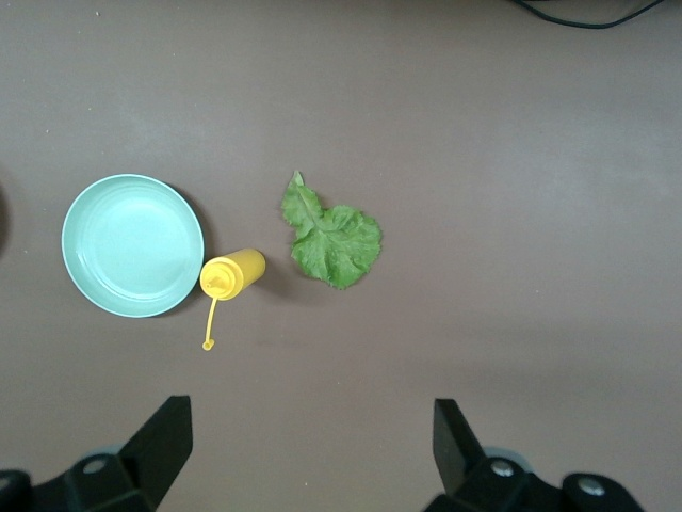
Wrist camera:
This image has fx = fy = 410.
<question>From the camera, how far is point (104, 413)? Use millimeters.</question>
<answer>Looks like 621mm.</answer>
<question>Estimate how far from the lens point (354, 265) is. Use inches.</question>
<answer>Looks like 22.7in.</answer>
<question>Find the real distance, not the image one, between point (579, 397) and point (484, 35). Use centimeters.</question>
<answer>Around 52.7cm, point to point.</answer>
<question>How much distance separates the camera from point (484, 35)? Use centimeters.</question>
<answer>It's roughly 54.2cm from the lens.</answer>
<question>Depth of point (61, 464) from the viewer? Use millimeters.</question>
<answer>Around 633mm.</answer>
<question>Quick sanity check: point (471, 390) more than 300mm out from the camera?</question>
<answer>yes</answer>
